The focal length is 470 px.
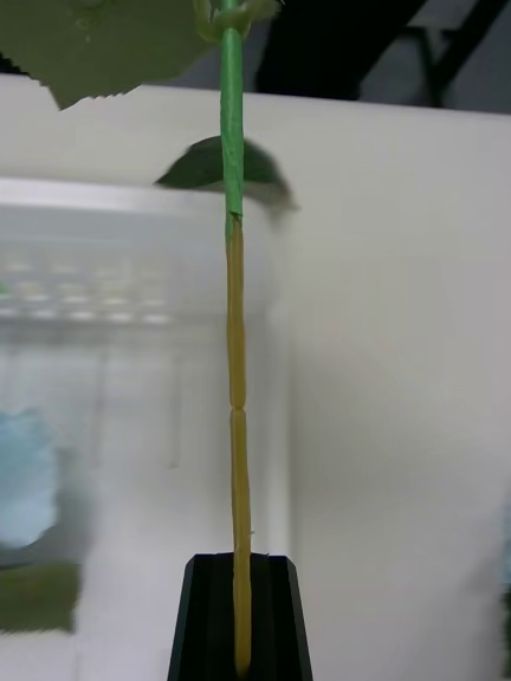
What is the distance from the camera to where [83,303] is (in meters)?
0.31

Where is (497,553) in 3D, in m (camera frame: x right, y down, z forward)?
(0.171, 0.151, 0.330)

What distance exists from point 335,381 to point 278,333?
0.05m

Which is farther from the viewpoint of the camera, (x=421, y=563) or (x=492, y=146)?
(x=492, y=146)

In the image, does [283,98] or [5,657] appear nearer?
[5,657]

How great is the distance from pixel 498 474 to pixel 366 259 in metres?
0.19

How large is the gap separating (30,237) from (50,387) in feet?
0.36

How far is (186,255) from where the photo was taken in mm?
262

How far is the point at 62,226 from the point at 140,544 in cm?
19.5

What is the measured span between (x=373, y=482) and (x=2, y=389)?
0.26m

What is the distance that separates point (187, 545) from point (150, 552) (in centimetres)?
2.3

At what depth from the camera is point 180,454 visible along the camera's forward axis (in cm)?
30.7

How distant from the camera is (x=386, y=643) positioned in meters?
0.30

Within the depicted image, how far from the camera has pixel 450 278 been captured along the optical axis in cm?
38.6

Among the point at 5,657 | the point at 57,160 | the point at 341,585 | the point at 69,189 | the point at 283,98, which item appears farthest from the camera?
the point at 283,98

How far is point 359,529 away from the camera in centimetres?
31.8

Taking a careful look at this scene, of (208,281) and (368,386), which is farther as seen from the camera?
(368,386)

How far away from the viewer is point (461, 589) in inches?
12.57

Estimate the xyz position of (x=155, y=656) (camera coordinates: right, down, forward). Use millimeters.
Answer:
(-59, 188, 272)

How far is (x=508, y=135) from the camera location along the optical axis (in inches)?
17.37

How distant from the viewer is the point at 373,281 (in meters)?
0.37

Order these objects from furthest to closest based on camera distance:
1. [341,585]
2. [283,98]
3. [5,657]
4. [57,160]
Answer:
[283,98], [57,160], [341,585], [5,657]

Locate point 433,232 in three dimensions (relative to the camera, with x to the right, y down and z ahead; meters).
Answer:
(0.151, -0.092, 0.396)
